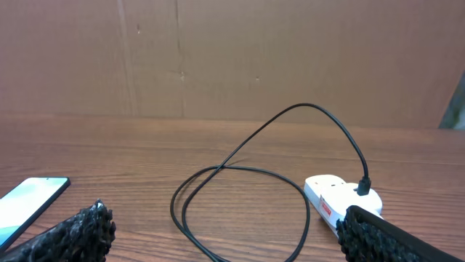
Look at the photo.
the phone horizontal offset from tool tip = 30.2 cm to the left.
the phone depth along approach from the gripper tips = 19.6 cm.
